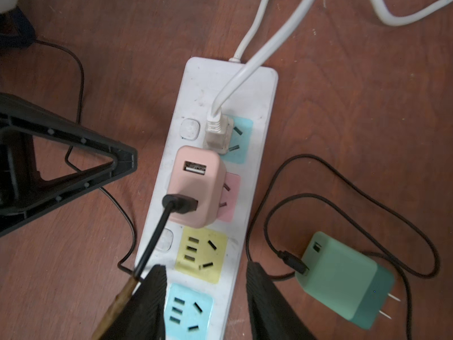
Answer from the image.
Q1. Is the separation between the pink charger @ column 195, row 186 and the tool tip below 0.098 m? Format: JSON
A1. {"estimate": true}

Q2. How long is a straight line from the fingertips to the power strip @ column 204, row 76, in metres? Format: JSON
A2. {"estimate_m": 0.138}

